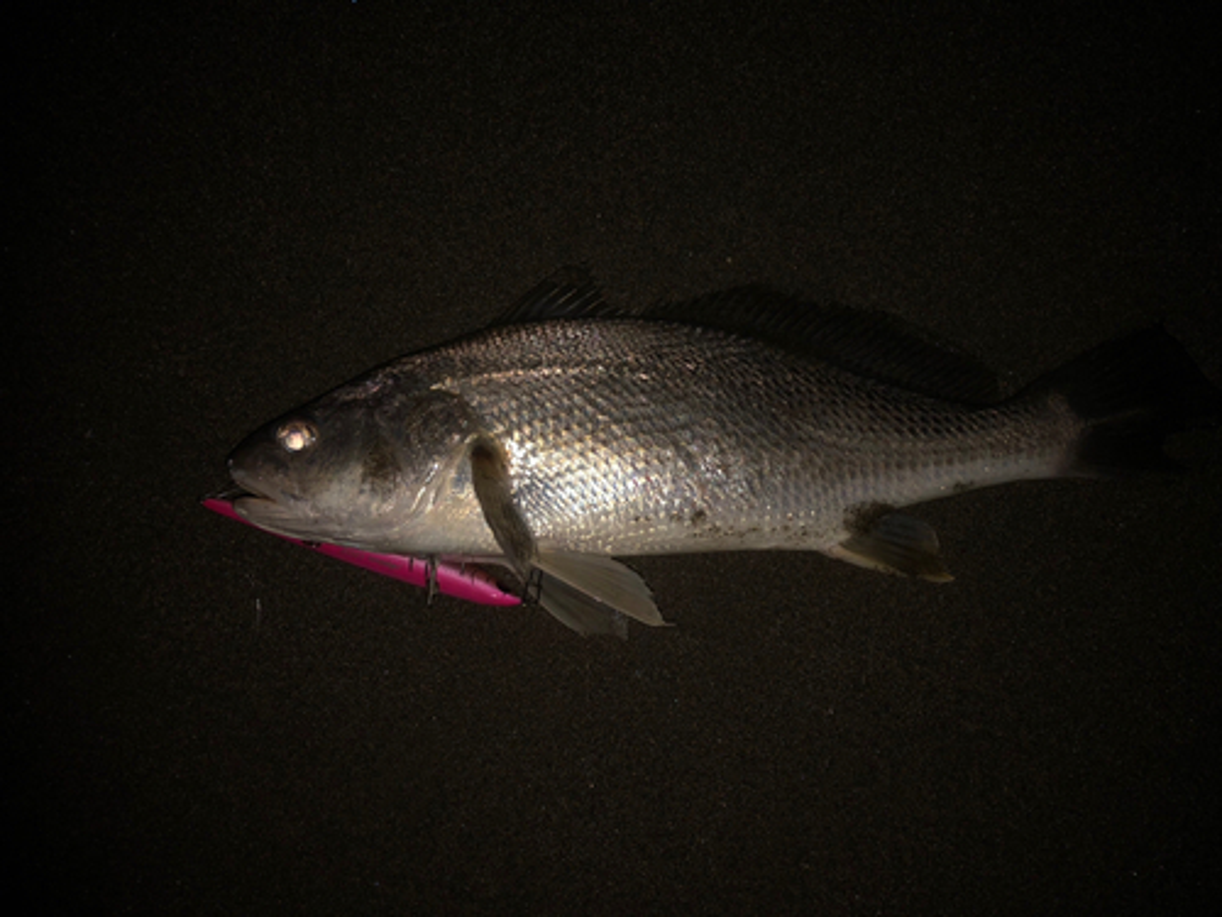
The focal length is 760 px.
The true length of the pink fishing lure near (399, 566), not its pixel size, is 15.3 cm.
